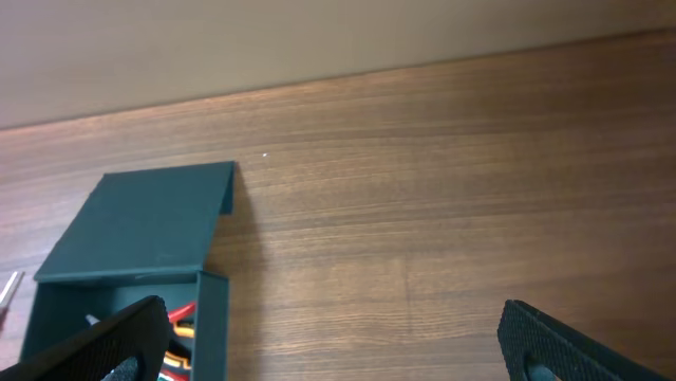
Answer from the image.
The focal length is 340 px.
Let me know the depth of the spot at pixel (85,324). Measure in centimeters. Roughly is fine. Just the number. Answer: 44
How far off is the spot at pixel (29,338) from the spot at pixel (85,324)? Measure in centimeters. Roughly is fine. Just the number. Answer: 7
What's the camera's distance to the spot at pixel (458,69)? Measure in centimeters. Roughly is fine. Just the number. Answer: 53
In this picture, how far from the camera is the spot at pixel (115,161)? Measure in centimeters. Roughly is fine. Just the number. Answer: 52
